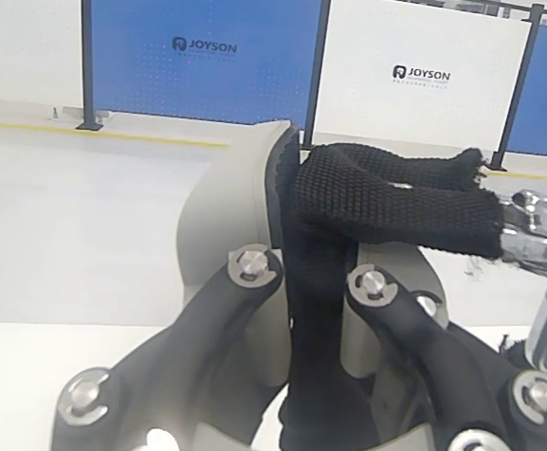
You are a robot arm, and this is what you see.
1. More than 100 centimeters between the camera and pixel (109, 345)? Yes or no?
no
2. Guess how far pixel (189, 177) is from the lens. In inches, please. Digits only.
97
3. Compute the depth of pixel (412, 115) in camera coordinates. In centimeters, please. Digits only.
298
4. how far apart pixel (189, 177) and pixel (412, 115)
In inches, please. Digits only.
62
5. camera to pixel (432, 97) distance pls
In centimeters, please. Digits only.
291
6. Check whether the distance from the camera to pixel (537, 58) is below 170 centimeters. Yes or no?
no
